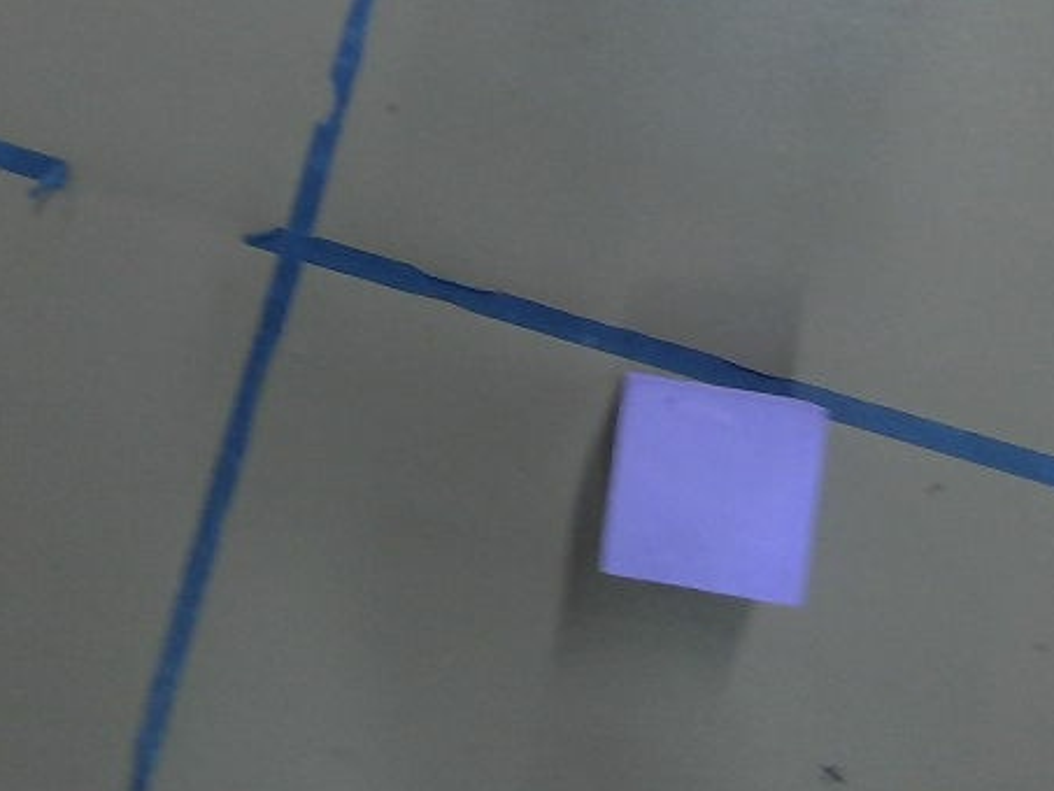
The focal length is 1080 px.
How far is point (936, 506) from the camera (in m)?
0.379
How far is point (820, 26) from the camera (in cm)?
38.5
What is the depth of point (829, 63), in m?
0.384
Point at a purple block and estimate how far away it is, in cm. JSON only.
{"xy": [717, 466], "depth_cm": 32.4}
